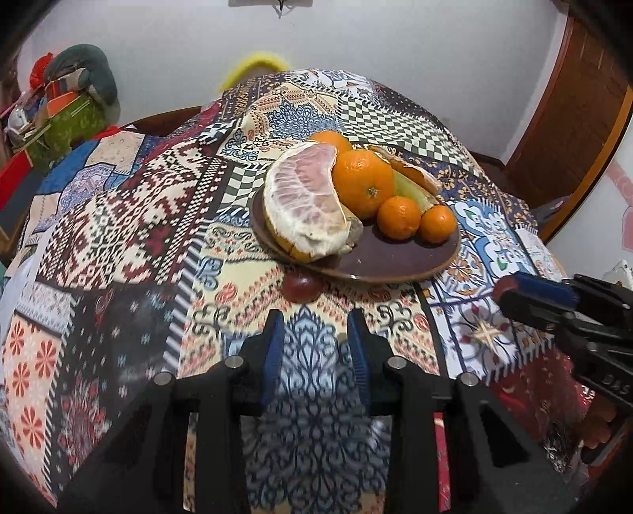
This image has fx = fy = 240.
Estimate the true distance between the point at 297,70 and the point at 199,265. -> Around 51.8 cm.
What's the depth of the point at 297,70 in this frame? -> The point at 297,70 sits about 44.3 cm away.
how far away is the point at 426,304 from the camera in this shot -> It's roughly 16.9 cm from the lens.
